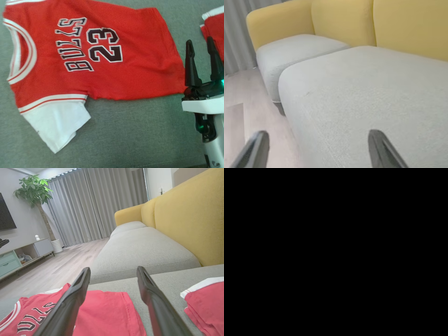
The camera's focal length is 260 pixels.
The camera sees the spot at 246,9 at a depth of three hundred fourteen centimetres.
Between the spot at 328,7 and the spot at 411,12, the one more in the foreground is the spot at 411,12.
The spot at 259,43 sits deeper in the scene than the spot at 395,26, by one hundred twenty-one centimetres.
